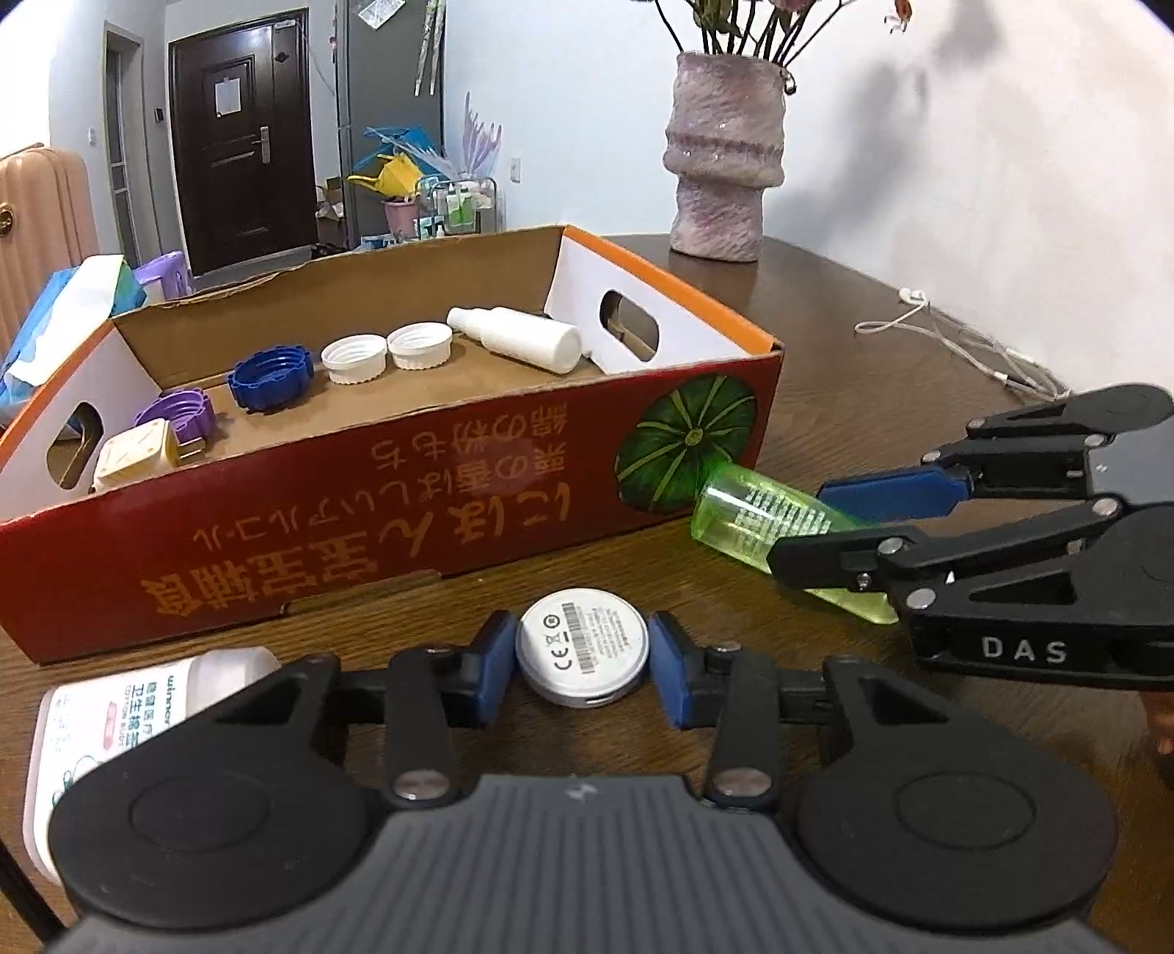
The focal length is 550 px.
To reach the red cardboard box @ [441, 514], does the plug @ [140, 459] need to go left or right, judging by the image? -> right
Pretend the robot grabs the plug @ [140, 459] and brings it to the white bottle @ [514, 338]. Does the gripper carry it left or right in the frame? -> right
Toward which side of the frame must the round white disc @ [582, 650] be moved to get to the plug @ [140, 459]? Say left or right. -> left
Down or up: in the picture, where is the white bottle @ [514, 338] compared with the round white disc @ [582, 650]? -> up
As seen in the frame, should the plug @ [140, 459] be carried up or down to reach the round white disc @ [582, 650]? -> down
